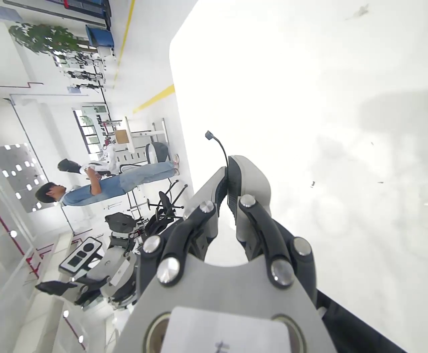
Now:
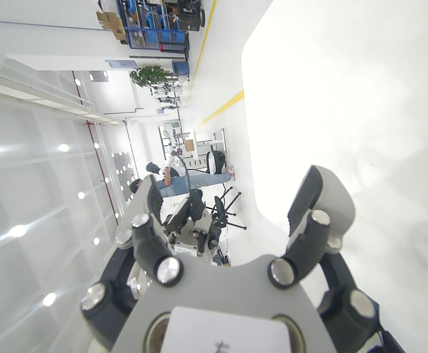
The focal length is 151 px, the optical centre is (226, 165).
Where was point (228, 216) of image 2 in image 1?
[176, 209]
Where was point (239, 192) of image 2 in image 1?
[185, 185]
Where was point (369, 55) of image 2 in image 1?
[255, 88]
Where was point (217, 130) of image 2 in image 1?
[156, 120]
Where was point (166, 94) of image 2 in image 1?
[82, 68]
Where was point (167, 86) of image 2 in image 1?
[81, 57]
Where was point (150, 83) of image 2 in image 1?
[52, 49]
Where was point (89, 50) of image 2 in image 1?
out of view
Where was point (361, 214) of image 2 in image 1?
hidden
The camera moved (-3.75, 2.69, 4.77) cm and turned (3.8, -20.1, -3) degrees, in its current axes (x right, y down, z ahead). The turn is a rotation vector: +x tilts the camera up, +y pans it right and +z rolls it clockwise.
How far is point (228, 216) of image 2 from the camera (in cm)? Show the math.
In image 1: (176, 209)
Lens distortion: small
With the camera's turn undone = (176, 209) rotated by (-3.8, 20.1, 3) degrees = (228, 216)
Shift in x = 228 - 228 = 0 px, too small to triangulate
Estimated depth ≈ 340.1 cm
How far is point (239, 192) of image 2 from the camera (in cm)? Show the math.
In image 1: (185, 185)
Lens distortion: small
With the camera's turn undone = (185, 185) rotated by (-3.8, 20.1, 3) degrees = (238, 194)
Shift in y = 194 - 192 = 2 px, too small to triangulate
Estimated depth ≈ 267.7 cm
